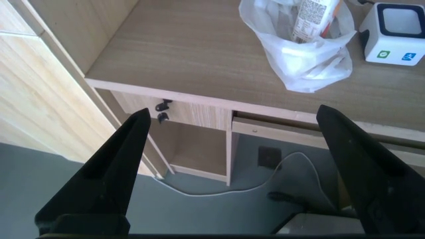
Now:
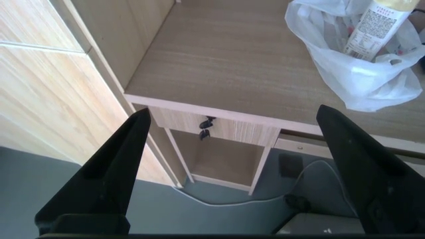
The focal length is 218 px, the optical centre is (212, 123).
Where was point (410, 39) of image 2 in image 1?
[347, 25]
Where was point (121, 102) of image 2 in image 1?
[83, 87]
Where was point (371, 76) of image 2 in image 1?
[298, 56]
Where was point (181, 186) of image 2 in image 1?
[162, 177]
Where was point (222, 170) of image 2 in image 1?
[200, 161]
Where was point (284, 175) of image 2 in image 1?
[260, 165]
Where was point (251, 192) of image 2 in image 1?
[228, 182]
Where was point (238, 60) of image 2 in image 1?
[193, 47]
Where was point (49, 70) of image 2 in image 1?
[10, 54]
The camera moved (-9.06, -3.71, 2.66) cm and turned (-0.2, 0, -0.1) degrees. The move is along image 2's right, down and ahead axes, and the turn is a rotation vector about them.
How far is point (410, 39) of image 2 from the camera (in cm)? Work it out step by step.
Match in image 1: (347, 25)
Lens distortion: small
Without the rotation = (347, 25) rotated by (0.2, 0, 0.1) degrees = (347, 24)
Shift in x = 347 - 410 = -63 px
Pixels from centre = 347 - 212 = 135 px
Depth = (focal length * move right - pixels from centre * move ahead) / shift = (218 * (-9.06) - 135 * 2.66) / (-63) = (-1975.08 - 359.1) / (-63) = -2334.18 / (-63) = 37.1 cm
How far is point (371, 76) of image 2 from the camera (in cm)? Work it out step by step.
Match in image 1: (298, 56)
Lens distortion: small
Without the rotation = (298, 56) rotated by (0.2, 0, 0.1) degrees = (298, 55)
Shift in x = 298 - 371 = -73 px
Pixels from centre = 298 - 212 = 86 px
Depth = (focal length * move right - pixels from centre * move ahead) / shift = (218 * (-9.06) - 86 * 2.66) / (-73) = (-1975.08 - 228.76) / (-73) = -2203.84 / (-73) = 30.2 cm
